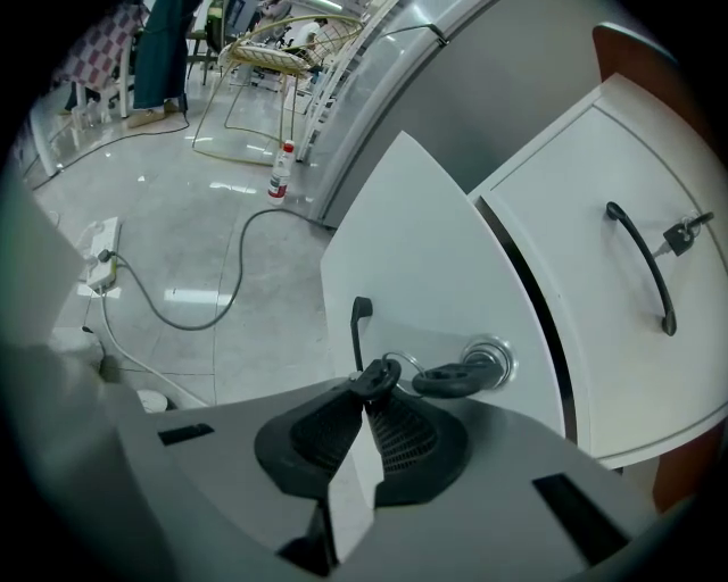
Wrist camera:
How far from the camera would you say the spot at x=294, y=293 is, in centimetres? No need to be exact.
47 cm
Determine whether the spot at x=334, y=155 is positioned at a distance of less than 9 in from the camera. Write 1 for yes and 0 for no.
0
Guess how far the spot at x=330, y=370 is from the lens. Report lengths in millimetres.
428 mm
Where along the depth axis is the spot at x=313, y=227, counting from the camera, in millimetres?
621 mm
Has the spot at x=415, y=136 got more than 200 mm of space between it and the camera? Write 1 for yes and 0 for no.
1
